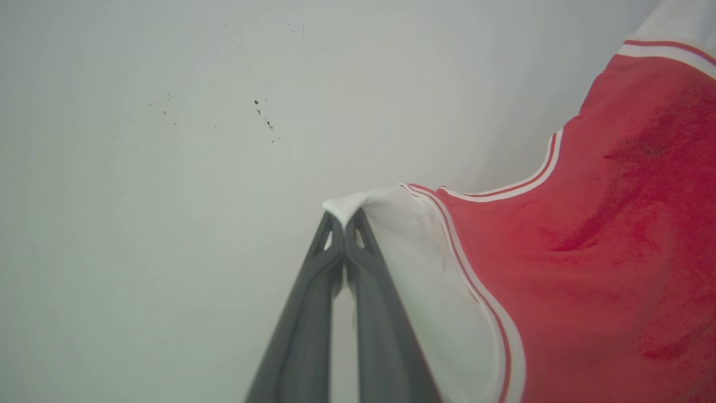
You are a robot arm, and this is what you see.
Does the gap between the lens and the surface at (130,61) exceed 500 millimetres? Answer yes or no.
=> no
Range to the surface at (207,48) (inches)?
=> approximately 11.9 inches
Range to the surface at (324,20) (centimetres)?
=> approximately 32.9 centimetres
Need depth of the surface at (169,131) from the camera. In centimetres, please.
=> approximately 30.4 centimetres
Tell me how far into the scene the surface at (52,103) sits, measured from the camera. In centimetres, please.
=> approximately 25.7 centimetres
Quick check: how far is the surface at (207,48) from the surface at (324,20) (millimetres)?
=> approximately 139 millimetres
